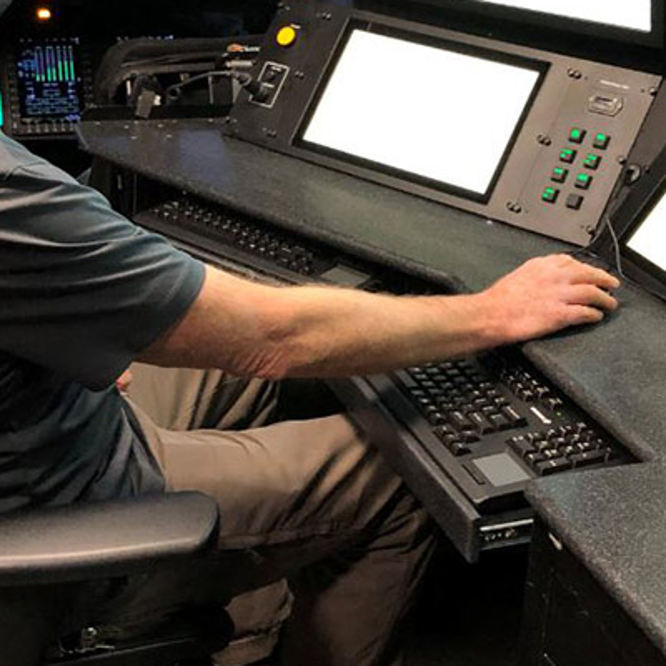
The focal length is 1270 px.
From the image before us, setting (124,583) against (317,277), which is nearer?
(124,583)

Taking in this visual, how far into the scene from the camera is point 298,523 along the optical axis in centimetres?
152

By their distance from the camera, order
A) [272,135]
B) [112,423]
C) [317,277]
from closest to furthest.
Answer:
[112,423]
[317,277]
[272,135]

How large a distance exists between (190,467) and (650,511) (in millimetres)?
582

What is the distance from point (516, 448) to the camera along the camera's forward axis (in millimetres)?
1310

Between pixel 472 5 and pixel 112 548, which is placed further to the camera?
pixel 472 5

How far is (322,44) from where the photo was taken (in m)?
2.08

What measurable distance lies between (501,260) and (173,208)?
59 centimetres

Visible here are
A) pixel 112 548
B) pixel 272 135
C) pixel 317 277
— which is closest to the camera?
pixel 112 548

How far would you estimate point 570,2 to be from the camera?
177 cm

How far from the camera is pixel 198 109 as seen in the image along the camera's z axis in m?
2.25

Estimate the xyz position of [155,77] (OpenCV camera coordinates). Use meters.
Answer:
(-0.32, -0.47, 2.30)

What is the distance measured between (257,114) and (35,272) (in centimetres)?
101

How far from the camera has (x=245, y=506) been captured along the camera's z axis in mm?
1486

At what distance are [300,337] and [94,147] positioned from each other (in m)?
0.92

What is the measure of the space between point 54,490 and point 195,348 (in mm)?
217

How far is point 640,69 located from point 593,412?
62 centimetres

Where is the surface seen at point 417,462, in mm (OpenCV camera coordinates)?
(88, 134, 1335)

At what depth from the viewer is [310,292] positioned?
1.37 m

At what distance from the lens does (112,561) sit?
1.15 m

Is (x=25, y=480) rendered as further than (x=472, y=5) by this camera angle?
No

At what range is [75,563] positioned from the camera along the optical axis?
1.14 metres

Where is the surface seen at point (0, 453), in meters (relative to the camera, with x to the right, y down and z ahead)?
(-0.33, 0.12, 1.28)
